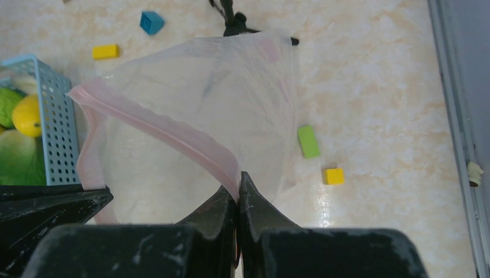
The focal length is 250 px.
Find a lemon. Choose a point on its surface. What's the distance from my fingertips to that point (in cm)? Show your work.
Where the fingertips would meet: pixel (238, 175), depth ≈ 14.9 cm
Lemon: pixel (26, 115), depth ≈ 40.4 cm
Forward = object depth - fingertip depth = 40.4 - 14.9 = 25.5 cm
Right of the fingertips ≈ -35.4 cm
Down from the fingertips ≈ -6.1 cm
Straight-line distance = √(forward² + right² + down²) = √(25.5² + (-35.4)² + (-6.1)²) = 44.1 cm
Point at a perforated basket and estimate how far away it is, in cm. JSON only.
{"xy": [60, 144], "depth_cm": 42.8}
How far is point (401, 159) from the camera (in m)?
0.418
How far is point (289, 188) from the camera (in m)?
0.429
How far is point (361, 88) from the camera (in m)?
0.442
